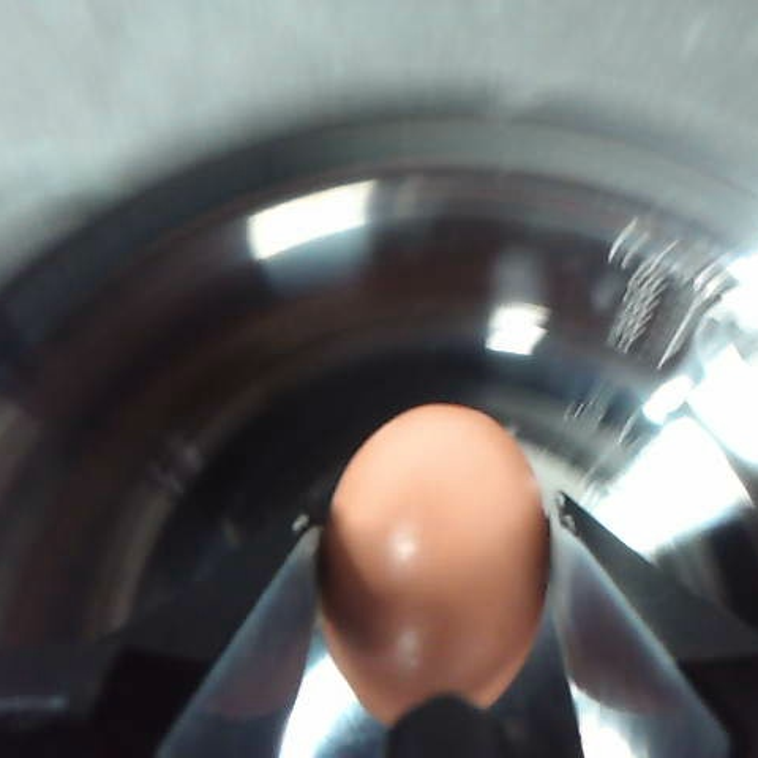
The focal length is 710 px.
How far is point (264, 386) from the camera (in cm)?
21.9
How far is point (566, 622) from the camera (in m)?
0.114
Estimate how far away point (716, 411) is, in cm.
19.7
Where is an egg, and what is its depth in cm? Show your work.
Position in the image: (435, 540)
Edge pixels: (319, 563), (547, 563)
Size in the image = 547 − 319 = 228 px
Actual size ≈ 3.7 cm
Depth = focal length × actual size ÷ size in the image = 710 × 3.7 ÷ 228 = 11.5 cm
